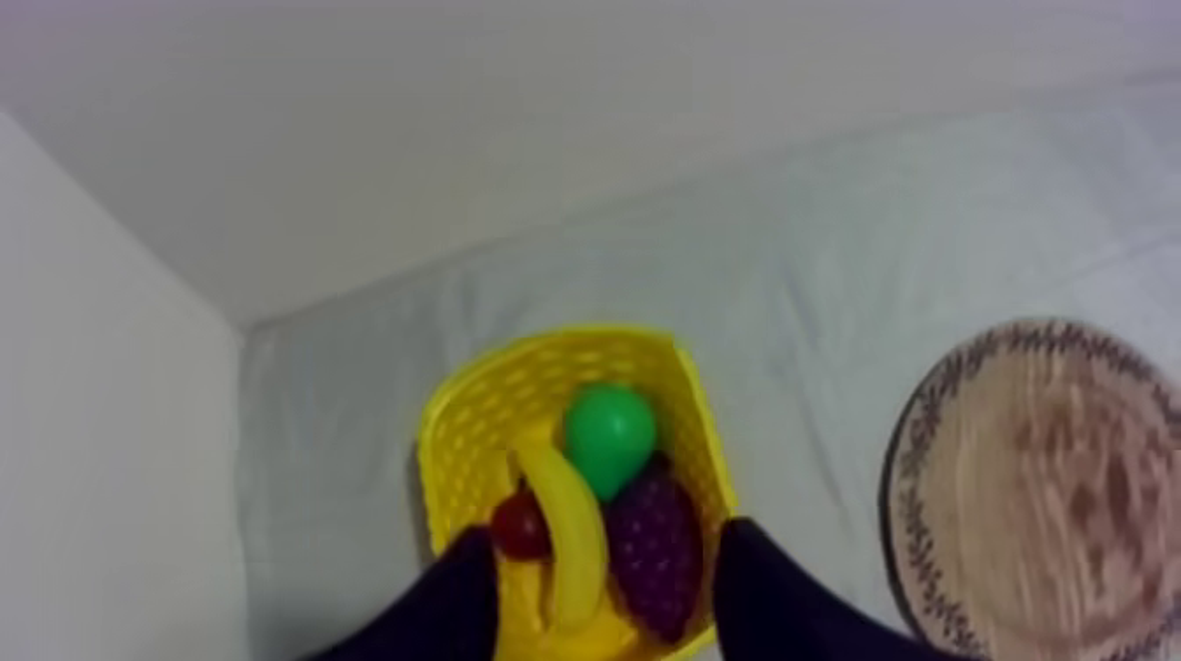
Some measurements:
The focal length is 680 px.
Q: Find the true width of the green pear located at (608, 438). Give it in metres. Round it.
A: 0.07 m.
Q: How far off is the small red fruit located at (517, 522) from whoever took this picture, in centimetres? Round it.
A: 47 cm.
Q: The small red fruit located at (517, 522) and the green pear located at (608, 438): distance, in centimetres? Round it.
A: 9 cm.
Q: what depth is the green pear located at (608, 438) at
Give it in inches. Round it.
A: 19 in.
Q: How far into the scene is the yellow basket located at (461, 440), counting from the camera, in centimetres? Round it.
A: 46 cm.
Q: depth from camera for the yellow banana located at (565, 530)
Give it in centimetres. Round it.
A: 46 cm.
